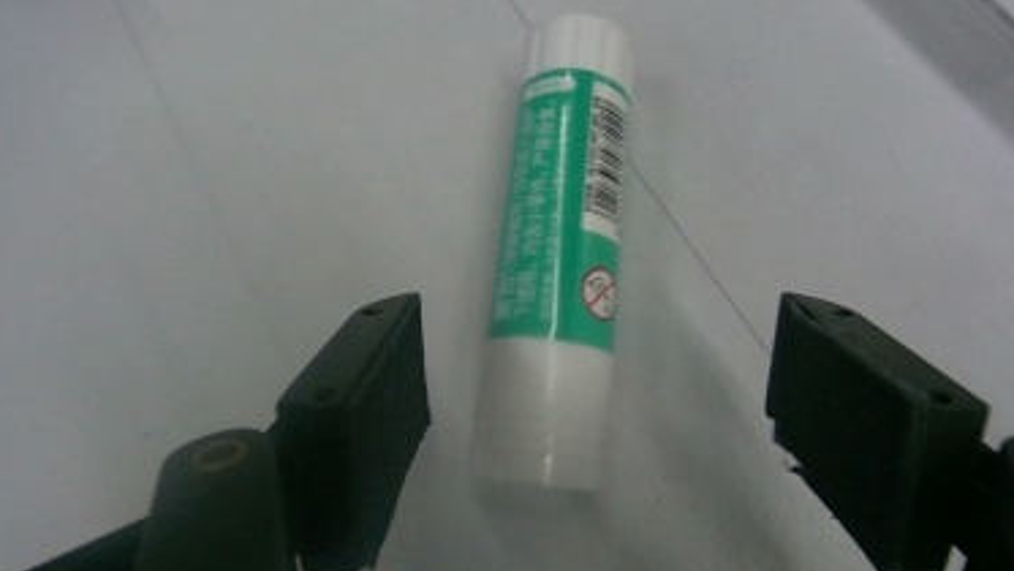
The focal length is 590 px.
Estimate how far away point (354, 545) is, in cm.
6.6
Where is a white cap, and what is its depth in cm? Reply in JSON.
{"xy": [580, 42], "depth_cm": 12.1}
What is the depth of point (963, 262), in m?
0.13
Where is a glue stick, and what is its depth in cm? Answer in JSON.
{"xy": [545, 392], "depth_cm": 10.1}
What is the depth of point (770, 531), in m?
0.12
